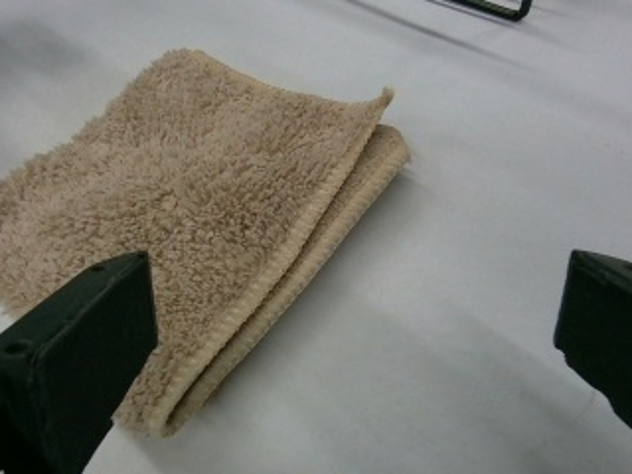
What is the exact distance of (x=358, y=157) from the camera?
140 mm

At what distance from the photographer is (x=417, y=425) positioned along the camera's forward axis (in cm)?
11.6

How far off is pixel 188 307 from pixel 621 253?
0.436ft

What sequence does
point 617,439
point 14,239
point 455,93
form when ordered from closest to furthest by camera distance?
point 617,439
point 14,239
point 455,93

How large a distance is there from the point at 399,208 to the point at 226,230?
0.062 metres

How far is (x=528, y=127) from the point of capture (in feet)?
0.537

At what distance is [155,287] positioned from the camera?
0.436ft

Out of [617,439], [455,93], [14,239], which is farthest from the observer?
[455,93]

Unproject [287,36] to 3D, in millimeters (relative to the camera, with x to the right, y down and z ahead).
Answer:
(-15, -103, 220)

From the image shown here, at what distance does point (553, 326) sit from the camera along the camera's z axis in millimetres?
124

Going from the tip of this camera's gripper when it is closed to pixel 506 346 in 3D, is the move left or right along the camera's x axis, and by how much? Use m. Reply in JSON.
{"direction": "right", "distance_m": 0.046}

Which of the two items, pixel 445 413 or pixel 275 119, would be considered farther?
pixel 275 119

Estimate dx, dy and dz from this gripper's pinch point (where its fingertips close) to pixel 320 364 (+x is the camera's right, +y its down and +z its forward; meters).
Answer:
(-0.007, 0.032, 0.017)

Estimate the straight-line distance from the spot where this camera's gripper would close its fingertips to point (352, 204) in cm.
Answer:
3.0

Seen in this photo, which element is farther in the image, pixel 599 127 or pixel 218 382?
pixel 599 127

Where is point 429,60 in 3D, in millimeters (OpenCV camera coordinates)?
(51, -80, 193)

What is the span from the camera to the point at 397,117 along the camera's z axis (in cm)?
17.7

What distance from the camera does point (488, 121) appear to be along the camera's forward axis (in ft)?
0.551

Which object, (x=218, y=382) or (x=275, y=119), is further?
(x=275, y=119)

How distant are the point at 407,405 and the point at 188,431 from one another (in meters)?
0.064

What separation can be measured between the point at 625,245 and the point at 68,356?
151 millimetres

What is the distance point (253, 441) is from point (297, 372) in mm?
22

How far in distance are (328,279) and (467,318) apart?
4.5 cm

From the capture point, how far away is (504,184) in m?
0.152

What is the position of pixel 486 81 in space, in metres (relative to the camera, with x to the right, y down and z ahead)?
(0.072, -0.065, 0.180)

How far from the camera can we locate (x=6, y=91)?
23.9 centimetres

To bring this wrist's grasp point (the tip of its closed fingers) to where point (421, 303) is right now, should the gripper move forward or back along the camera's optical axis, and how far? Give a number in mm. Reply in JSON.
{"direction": "forward", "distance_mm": 22}
